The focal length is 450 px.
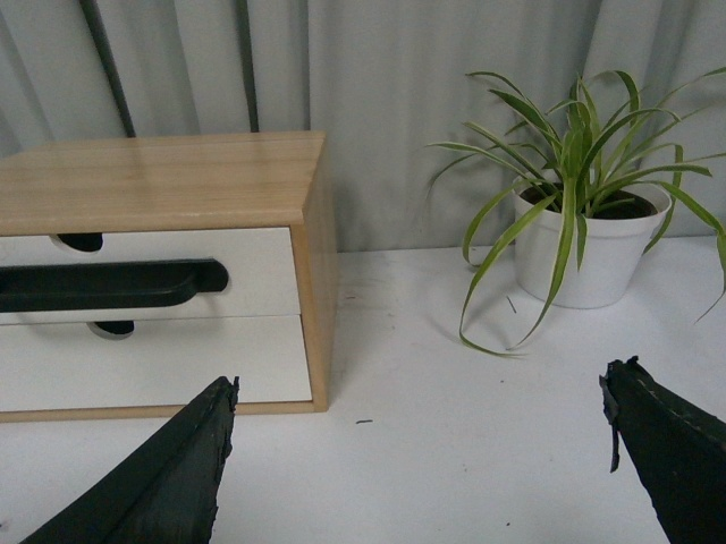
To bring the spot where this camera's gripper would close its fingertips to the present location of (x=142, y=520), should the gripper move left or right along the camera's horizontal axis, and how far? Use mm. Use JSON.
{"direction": "left", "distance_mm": 41}

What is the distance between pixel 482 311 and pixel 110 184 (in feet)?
1.44

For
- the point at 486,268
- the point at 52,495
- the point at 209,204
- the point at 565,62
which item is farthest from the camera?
the point at 565,62

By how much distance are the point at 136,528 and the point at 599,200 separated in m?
0.60

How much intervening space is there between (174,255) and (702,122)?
2.188 feet

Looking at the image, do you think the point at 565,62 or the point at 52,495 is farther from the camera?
the point at 565,62

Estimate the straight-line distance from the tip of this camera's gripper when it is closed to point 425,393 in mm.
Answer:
376

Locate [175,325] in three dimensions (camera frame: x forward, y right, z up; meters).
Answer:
(0.378, -0.158, -0.041)

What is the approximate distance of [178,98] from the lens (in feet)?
1.93

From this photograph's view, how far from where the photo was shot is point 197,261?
1.124ft

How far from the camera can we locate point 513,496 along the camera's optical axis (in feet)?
1.18

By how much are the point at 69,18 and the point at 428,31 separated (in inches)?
16.68

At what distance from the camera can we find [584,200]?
21.11 inches

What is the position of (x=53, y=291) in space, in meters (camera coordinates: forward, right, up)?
(0.328, -0.227, -0.011)

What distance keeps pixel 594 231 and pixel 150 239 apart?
0.45 metres

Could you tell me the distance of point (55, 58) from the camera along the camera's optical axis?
0.54 m

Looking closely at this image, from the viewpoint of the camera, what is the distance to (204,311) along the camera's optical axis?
14.53 inches

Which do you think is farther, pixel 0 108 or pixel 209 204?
pixel 0 108

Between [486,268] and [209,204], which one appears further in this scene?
[486,268]

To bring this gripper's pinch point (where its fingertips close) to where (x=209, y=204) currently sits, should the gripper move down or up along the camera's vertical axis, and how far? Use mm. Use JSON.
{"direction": "up", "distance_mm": 78}

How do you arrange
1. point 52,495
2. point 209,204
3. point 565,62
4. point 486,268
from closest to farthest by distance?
point 209,204, point 52,495, point 486,268, point 565,62

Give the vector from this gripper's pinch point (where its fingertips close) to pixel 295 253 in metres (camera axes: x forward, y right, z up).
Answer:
(0.242, -0.059, 0.041)

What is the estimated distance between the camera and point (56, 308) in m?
0.33

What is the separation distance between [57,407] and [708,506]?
1.679 ft

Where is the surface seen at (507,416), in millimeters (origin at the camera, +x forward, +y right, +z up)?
(431, 138, -133)

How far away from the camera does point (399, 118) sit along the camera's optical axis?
0.61m

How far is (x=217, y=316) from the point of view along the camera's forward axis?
1.223 ft
